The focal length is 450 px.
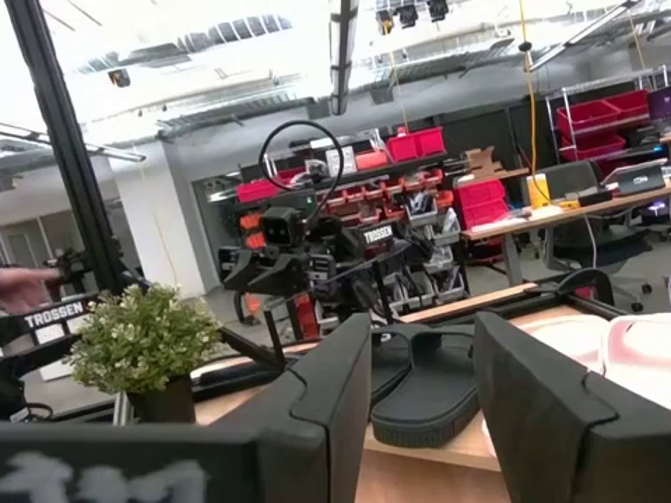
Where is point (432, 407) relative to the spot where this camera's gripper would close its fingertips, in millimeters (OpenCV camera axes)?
(67, 122, 293)

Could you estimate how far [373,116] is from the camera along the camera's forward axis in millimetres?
5191

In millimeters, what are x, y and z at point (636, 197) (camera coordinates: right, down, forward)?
(1570, -282, 2211)

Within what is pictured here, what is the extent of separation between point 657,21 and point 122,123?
19.476 ft

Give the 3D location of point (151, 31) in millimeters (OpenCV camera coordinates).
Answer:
(-1499, -1809, 3849)

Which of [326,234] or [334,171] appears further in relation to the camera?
[334,171]

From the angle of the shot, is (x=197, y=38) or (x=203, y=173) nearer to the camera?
(x=197, y=38)

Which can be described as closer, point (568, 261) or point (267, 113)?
point (568, 261)

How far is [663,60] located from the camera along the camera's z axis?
14.929ft

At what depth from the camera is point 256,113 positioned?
5.251 m

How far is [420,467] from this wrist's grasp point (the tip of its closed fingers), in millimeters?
374

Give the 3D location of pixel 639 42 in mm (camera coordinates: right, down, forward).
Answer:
(3312, -2285, 4614)

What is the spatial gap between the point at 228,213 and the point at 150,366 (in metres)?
4.865

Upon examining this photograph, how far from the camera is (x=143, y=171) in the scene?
5366 millimetres

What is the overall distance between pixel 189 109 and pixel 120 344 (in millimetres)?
4961

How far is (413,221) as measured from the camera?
2.290m

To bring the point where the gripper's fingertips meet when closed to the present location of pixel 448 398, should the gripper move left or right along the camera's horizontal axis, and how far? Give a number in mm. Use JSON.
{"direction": "right", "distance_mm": 84}

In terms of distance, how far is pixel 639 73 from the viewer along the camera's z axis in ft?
15.095

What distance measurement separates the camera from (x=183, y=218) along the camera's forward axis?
5346 mm

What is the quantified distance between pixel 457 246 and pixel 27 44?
6.539 feet

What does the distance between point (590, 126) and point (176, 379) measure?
5111mm

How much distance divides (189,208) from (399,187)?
363.5 cm

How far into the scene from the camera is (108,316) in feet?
2.021

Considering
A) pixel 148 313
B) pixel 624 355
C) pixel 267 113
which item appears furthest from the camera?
pixel 267 113

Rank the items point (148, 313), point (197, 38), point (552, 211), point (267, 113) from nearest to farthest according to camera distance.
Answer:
1. point (148, 313)
2. point (552, 211)
3. point (197, 38)
4. point (267, 113)

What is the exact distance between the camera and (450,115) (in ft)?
16.540

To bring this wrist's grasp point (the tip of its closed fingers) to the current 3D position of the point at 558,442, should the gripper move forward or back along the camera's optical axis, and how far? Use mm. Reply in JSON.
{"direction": "back", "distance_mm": 45}
